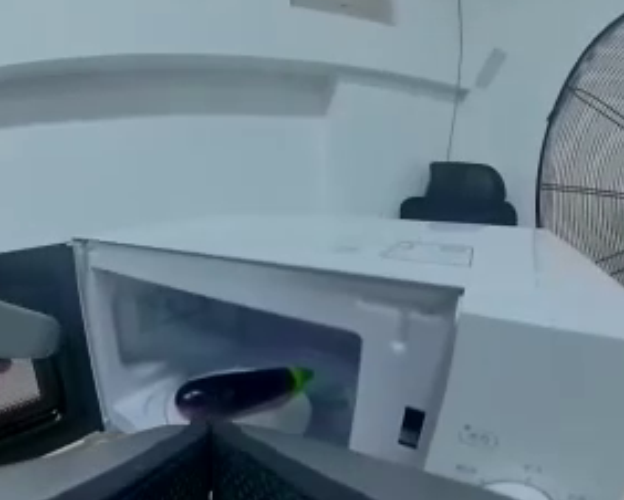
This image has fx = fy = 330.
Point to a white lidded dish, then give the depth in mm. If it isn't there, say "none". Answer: none
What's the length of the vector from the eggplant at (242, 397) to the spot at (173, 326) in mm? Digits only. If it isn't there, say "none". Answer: 177
